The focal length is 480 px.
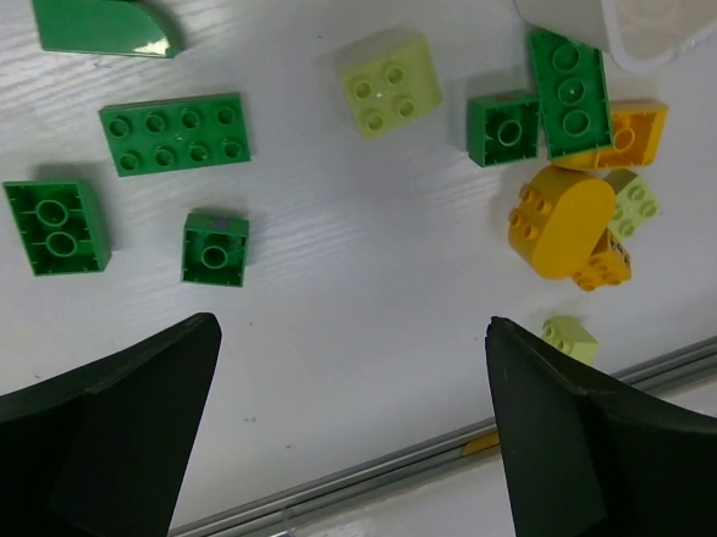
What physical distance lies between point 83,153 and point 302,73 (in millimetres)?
112

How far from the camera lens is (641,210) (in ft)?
0.932

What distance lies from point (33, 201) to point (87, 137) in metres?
0.039

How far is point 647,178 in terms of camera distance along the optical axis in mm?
299

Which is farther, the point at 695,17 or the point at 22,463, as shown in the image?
the point at 695,17

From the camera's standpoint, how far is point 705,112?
0.930 feet

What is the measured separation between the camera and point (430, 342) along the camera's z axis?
330 mm

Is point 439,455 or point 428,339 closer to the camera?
point 428,339

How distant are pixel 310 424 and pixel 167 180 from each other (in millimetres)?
198

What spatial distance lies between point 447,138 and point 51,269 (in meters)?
0.212

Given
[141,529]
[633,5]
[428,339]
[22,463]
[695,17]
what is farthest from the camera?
[428,339]

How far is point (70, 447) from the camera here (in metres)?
0.080

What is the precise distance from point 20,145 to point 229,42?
109mm

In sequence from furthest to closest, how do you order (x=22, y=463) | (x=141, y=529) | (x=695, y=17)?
(x=695, y=17) > (x=141, y=529) > (x=22, y=463)

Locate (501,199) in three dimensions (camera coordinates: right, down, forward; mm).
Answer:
(85, -41, 286)

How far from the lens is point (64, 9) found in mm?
176

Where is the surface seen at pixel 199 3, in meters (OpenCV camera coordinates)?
(-0.069, -0.116, 0.210)

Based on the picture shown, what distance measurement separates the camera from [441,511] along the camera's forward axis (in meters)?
0.419

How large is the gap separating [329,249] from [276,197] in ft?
0.144

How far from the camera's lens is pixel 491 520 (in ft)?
1.456

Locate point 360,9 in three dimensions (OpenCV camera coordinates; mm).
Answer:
(1, -121, 222)

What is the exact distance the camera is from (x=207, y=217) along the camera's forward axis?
0.251 m
